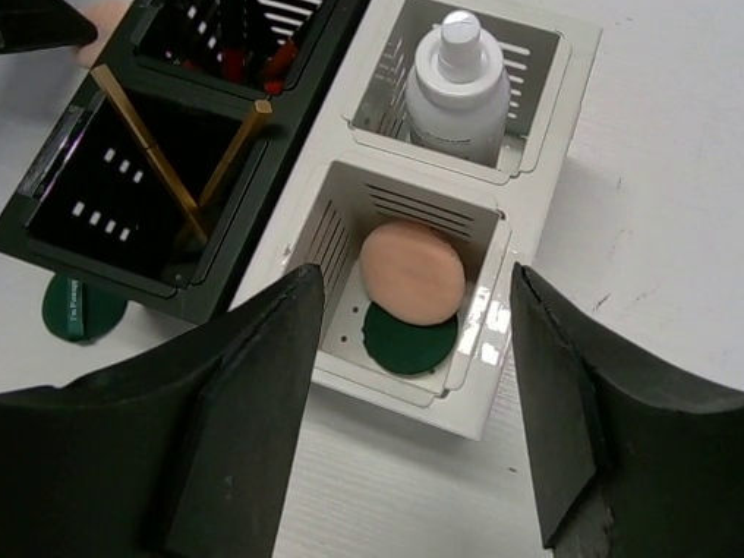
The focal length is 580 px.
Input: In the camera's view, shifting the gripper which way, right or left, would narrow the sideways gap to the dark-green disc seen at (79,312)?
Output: Left.
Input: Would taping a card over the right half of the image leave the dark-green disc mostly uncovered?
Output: Yes.
